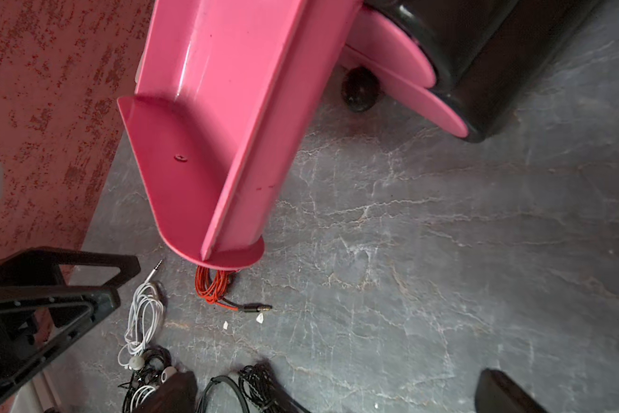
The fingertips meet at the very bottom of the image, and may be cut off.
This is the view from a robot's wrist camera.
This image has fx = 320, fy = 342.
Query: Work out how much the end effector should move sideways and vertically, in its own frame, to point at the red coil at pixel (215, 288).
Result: Move 0.113 m left and 0.110 m down.
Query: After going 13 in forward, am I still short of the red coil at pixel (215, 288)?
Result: No.
